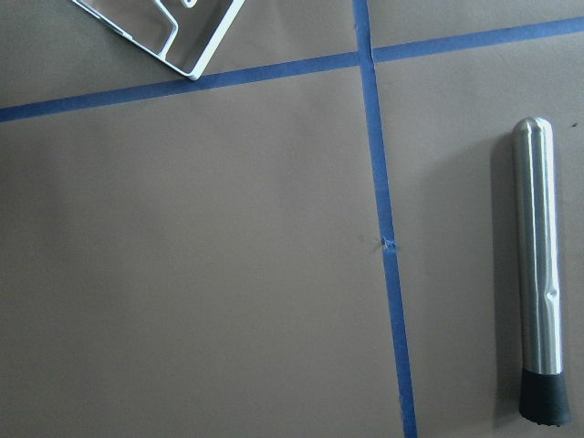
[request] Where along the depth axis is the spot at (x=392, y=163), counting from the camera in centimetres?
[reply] roughly 30.2 cm
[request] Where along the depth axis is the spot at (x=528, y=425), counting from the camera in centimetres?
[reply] roughly 31.2 cm
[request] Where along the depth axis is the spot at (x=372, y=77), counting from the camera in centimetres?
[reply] roughly 29.8 cm
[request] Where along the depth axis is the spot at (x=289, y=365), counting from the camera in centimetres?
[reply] roughly 32.0 cm
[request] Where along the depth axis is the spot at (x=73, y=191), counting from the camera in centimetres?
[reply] roughly 31.9 cm
